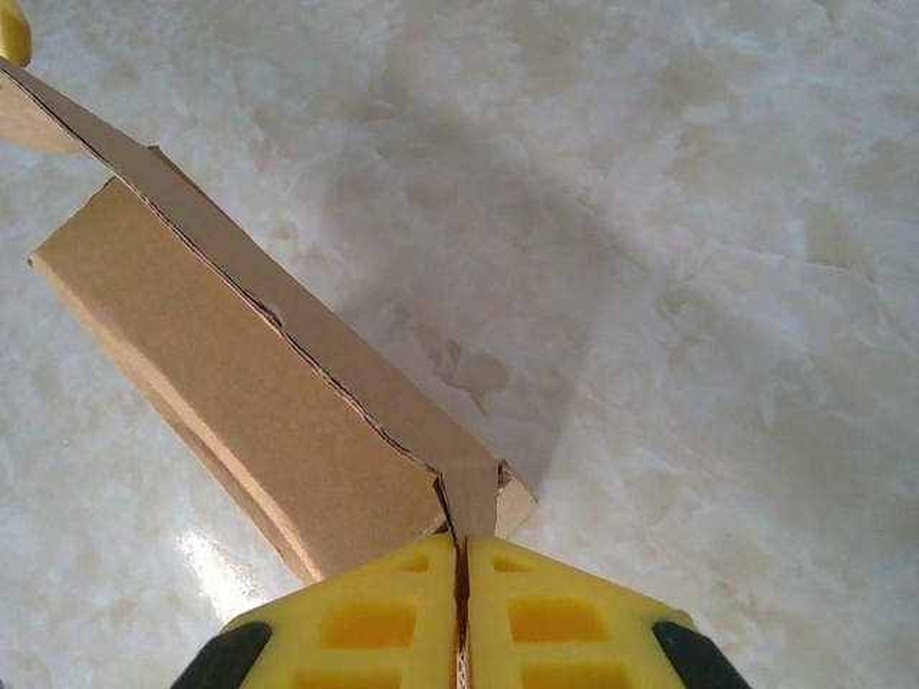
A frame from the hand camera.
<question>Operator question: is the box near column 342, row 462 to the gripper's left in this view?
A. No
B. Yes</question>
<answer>B. Yes</answer>
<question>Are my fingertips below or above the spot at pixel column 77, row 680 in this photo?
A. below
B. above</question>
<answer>B. above</answer>
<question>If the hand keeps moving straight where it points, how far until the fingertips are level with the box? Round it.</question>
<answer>0.04 m.</answer>
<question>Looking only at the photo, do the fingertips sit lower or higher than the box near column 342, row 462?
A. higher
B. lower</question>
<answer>B. lower</answer>
